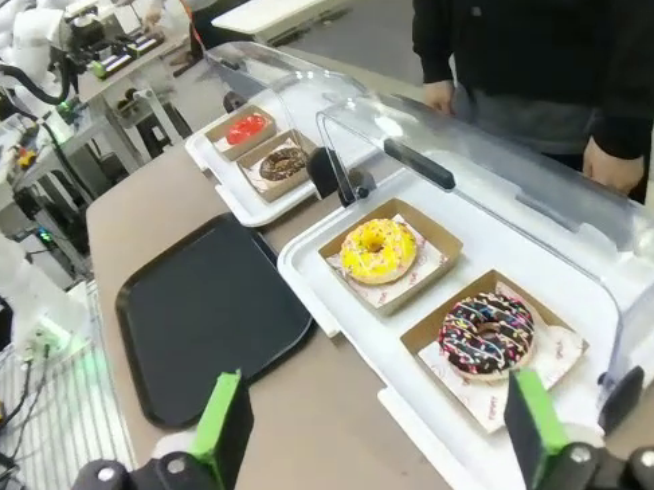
The z-distance from the camera to the white display tray located at (x=379, y=363) is 502 mm.
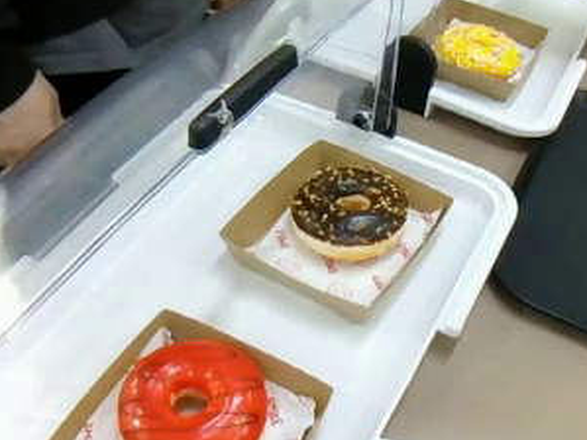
The z-distance from the camera to the point at (x=336, y=344) is 492 mm.
